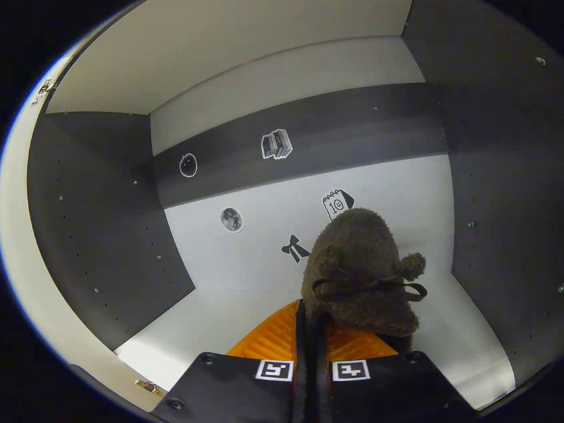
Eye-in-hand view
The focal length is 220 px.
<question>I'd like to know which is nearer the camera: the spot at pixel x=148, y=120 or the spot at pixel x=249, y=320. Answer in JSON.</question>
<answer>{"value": "spot at pixel x=249, y=320"}</answer>
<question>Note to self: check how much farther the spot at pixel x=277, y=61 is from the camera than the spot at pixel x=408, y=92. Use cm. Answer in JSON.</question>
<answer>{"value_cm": 4.5}</answer>
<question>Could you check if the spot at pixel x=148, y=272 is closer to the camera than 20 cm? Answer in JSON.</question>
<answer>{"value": false}</answer>
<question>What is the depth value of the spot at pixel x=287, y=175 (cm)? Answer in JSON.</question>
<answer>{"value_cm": 28.4}</answer>
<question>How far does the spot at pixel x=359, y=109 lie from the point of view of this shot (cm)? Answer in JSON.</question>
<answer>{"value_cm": 23.5}</answer>
